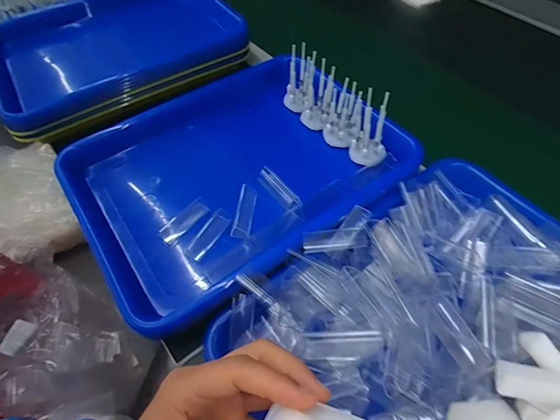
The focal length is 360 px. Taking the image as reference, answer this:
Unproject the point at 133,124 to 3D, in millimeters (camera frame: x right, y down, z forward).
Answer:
(-163, -95, 404)

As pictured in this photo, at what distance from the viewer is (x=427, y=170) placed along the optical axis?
1.291ft

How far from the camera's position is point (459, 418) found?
23.0 centimetres

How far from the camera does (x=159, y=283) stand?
1.073 feet

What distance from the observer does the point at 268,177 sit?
0.403 metres

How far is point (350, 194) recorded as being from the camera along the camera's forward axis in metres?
0.368

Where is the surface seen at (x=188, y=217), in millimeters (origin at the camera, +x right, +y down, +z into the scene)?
(-92, 7, 369)

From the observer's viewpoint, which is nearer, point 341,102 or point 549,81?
point 341,102

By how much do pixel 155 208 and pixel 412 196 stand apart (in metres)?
0.255

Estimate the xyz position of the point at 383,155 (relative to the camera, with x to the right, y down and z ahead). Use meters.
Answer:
(0.114, -0.060, 0.400)

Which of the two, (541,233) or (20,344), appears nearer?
(541,233)

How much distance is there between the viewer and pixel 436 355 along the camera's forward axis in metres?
0.272

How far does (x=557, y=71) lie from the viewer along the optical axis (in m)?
0.524

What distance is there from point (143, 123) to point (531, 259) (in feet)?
1.342

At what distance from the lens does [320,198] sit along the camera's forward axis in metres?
0.370

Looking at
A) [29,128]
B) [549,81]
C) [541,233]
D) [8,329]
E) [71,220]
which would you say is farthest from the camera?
[71,220]

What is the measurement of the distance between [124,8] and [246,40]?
196 mm

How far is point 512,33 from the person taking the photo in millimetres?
503

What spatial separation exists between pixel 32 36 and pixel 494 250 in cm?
57.3

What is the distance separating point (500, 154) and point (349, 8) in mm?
1258

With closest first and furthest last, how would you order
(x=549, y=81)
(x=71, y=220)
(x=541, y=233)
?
(x=541, y=233) < (x=549, y=81) < (x=71, y=220)

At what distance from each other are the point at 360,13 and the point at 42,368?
66.42 inches

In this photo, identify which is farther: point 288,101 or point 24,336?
point 24,336
